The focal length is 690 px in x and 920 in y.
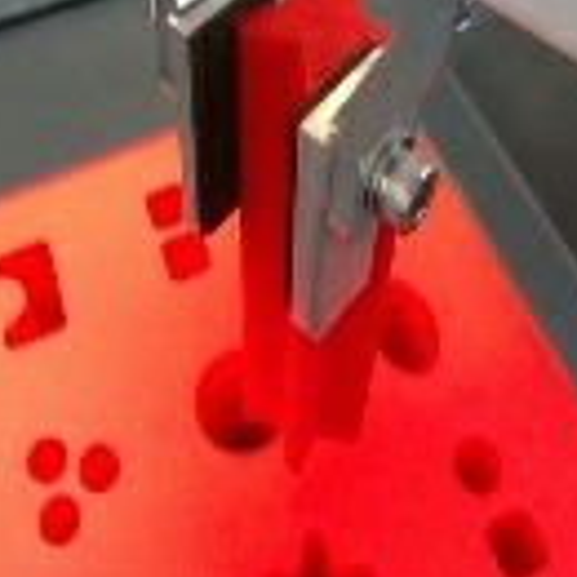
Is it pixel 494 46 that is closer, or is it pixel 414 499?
pixel 414 499

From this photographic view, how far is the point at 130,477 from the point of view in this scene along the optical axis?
24.5 centimetres

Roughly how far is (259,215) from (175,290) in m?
0.14

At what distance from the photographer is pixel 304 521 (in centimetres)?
23.9

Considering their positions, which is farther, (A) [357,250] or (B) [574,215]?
(B) [574,215]

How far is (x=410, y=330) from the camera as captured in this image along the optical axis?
11.99 inches

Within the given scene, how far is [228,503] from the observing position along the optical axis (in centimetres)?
24.1

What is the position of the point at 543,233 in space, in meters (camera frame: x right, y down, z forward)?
(0.133, -0.021, 0.376)

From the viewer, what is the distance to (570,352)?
1.107 ft

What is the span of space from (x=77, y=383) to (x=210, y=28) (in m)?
0.16

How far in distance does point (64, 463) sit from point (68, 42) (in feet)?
0.89

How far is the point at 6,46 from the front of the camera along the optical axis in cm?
45.7

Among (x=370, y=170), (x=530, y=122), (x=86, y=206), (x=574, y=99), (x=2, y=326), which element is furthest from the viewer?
(x=530, y=122)

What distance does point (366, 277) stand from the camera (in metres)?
0.15

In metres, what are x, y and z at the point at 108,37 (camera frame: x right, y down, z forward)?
(-0.119, -0.123, 0.460)

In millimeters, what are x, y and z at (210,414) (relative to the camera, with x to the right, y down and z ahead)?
(-32, 39, 282)

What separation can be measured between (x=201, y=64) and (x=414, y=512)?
152 millimetres

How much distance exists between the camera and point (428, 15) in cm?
10.6

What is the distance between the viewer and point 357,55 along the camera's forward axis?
131 mm

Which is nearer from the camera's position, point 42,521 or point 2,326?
point 42,521

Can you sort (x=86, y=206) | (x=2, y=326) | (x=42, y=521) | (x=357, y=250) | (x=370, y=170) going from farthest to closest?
(x=86, y=206), (x=2, y=326), (x=42, y=521), (x=357, y=250), (x=370, y=170)

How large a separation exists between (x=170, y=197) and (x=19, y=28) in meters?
0.22

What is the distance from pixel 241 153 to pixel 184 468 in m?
0.12
